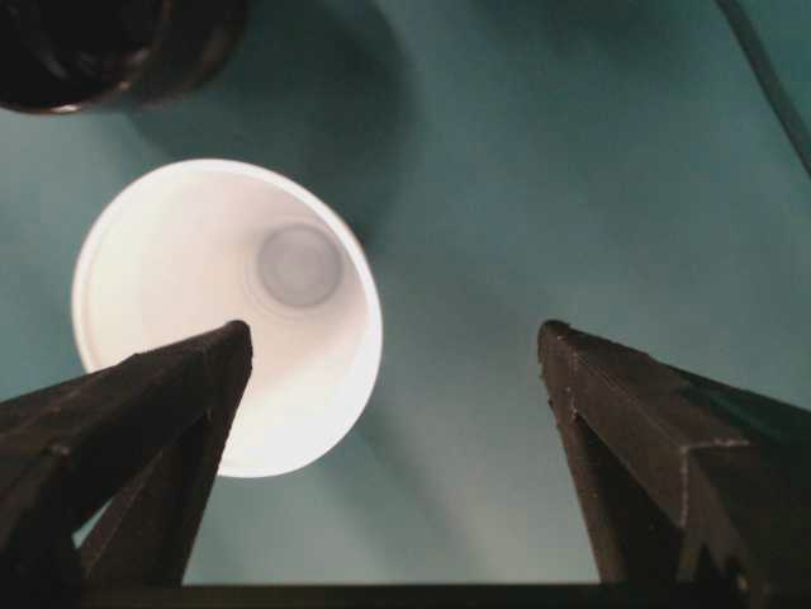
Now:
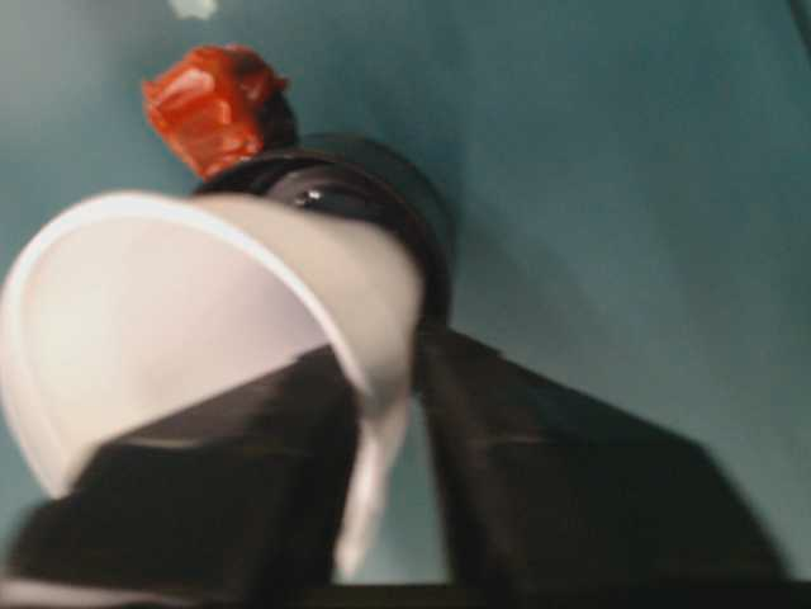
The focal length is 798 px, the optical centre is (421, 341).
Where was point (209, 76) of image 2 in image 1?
out of view
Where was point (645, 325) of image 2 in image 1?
[460, 38]
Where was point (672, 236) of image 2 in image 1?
out of view
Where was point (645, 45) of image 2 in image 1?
out of view
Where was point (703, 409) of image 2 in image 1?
[537, 126]
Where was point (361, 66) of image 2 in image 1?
out of view
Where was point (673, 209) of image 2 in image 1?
out of view
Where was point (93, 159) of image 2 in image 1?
out of view
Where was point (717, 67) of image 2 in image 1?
out of view
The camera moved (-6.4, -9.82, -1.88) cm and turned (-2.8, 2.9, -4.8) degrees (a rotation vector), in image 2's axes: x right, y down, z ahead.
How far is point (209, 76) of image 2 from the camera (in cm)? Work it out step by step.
Same point in image 1: out of view, so can't triangulate
Estimated depth: about 16.2 cm
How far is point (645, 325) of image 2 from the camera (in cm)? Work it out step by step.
Same point in image 1: (460, 38)
Lens distortion: small
Without the rotation = (460, 38) rotated by (2.8, -2.9, 4.8) degrees = (447, -4)
Disparity in y = -4 - 325 = -329 px
Pixels from centre = -4 - 341 = -345 px
Depth = (focal length * move down - pixels from centre * move ahead) / disparity = (798 * (-9.82) - (-345) * (-1.88)) / (-329) = (-7836.36 - 648.6) / (-329) = -8484.96 / (-329) = 25.8 cm
